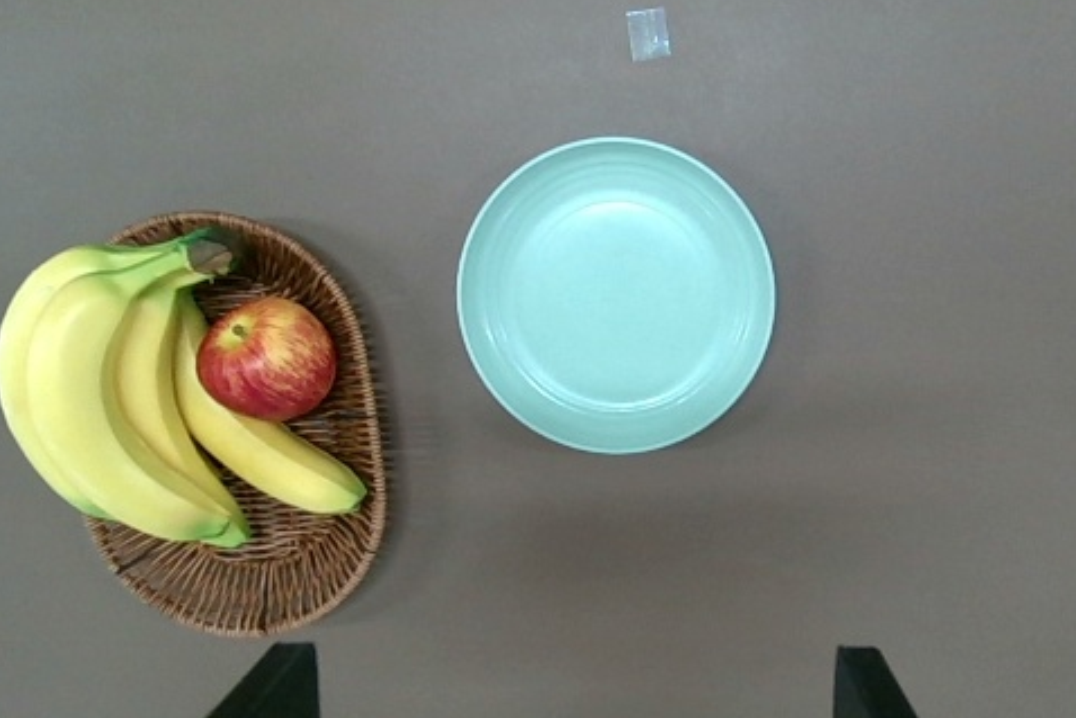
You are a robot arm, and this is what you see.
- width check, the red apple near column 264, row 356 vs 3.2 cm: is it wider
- Yes.
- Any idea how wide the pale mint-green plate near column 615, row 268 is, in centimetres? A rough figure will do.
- 20 cm.
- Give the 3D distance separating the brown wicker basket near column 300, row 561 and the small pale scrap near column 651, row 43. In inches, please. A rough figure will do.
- 16 in.
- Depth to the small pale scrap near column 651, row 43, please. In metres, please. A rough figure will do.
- 0.54 m.
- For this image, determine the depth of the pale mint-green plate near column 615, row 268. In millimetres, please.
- 559 mm.
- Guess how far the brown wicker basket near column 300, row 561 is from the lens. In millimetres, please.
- 590 mm.
